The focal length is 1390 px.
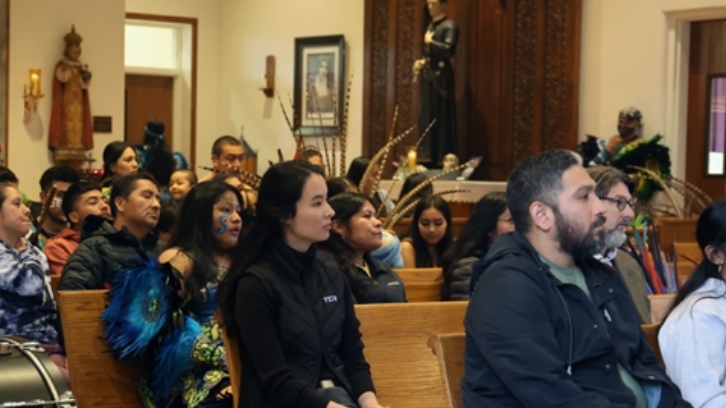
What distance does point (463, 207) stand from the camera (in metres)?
12.4

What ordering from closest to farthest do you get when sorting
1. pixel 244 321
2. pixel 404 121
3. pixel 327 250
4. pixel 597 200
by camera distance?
1. pixel 597 200
2. pixel 244 321
3. pixel 327 250
4. pixel 404 121

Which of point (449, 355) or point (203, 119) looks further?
point (203, 119)

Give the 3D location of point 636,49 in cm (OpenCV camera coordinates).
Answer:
(241, -136, 1247)

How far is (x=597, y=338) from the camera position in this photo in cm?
313

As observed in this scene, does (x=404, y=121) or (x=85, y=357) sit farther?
(x=404, y=121)

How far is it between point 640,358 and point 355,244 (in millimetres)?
1601

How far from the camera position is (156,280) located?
4290mm

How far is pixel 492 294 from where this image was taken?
308 centimetres

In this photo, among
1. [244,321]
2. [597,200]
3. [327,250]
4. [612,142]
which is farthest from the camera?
[612,142]

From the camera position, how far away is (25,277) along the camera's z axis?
4.35 meters

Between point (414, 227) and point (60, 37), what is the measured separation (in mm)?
7012

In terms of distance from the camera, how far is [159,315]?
14.1 feet

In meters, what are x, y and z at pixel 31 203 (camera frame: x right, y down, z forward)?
(-1.86, -0.01, 7.70)

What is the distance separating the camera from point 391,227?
6.92m

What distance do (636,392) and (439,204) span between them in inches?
113

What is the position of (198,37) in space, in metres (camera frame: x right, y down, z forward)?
(-1.94, -1.97, 16.36)

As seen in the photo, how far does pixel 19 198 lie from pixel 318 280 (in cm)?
111

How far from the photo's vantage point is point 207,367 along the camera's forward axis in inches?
169

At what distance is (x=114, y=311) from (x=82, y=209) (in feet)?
4.13

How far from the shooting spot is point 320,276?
4004 mm

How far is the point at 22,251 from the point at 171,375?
0.67 meters

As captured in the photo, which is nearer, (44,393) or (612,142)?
(44,393)
